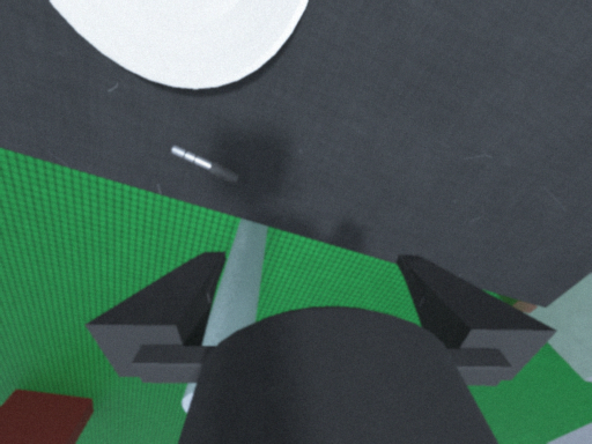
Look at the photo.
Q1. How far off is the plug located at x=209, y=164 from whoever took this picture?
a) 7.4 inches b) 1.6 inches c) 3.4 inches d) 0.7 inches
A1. a) 7.4 inches

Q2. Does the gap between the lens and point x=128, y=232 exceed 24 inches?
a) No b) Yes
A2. b) Yes

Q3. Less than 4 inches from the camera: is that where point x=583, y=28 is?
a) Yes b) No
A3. b) No

